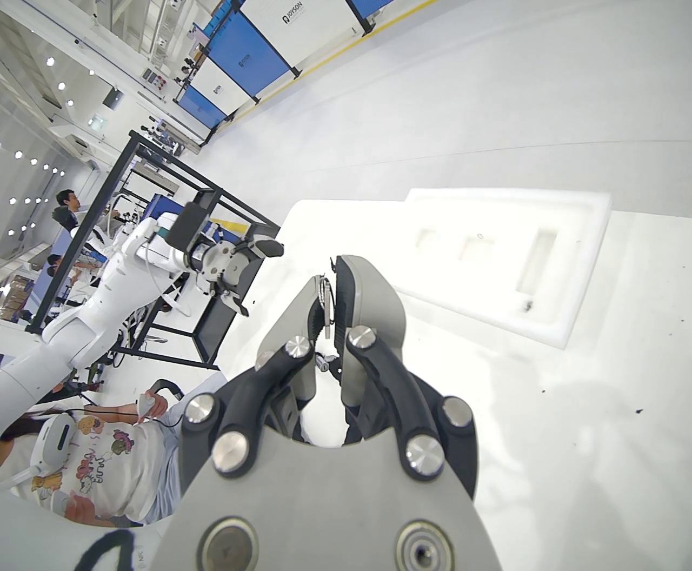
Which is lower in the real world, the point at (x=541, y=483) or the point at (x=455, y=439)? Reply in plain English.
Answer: The one that's lower is the point at (x=541, y=483).
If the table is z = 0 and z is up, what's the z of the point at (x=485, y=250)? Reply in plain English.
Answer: Relative to the table, the height of the point at (x=485, y=250) is 1.0 inches.
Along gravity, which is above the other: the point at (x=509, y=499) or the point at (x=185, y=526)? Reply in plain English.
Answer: The one that's higher is the point at (x=185, y=526).
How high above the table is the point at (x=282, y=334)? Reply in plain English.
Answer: Measured up from the table, the point at (x=282, y=334) is at 14.1 inches.
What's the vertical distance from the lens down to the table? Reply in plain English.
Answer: The camera is 16.6 inches above the table.
